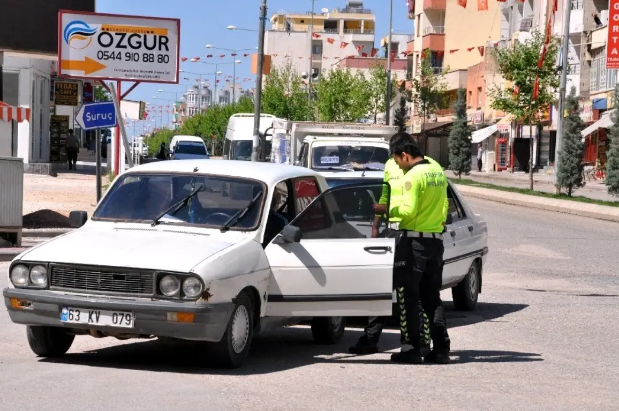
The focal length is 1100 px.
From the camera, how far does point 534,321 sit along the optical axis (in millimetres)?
11708

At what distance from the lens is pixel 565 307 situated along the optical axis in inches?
505

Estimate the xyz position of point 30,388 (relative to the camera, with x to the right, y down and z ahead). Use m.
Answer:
(-1.76, 1.15, 6.93)

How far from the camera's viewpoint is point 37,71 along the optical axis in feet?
150

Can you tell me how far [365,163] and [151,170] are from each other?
12404 mm

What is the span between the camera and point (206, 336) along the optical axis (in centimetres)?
753

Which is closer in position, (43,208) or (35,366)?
(35,366)

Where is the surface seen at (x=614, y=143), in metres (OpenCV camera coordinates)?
(9.45, -1.91, 34.04)

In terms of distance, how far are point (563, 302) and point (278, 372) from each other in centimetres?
623

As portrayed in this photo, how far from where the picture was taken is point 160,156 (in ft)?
158

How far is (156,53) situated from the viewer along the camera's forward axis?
1095 inches

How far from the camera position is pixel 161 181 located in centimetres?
897

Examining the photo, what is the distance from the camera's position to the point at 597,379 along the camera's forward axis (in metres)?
8.17

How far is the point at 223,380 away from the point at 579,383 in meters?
2.59

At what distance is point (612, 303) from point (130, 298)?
7.61m

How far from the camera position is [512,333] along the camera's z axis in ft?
35.3

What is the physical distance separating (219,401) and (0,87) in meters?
33.3

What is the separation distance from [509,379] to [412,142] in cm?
195

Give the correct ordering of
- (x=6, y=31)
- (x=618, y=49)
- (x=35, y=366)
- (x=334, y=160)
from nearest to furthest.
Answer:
1. (x=35, y=366)
2. (x=334, y=160)
3. (x=6, y=31)
4. (x=618, y=49)

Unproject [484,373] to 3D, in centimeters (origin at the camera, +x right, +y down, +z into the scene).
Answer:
(133, 127, 830)

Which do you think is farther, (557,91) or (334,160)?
(557,91)

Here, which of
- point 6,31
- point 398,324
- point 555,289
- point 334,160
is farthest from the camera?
point 6,31

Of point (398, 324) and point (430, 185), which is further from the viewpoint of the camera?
point (398, 324)
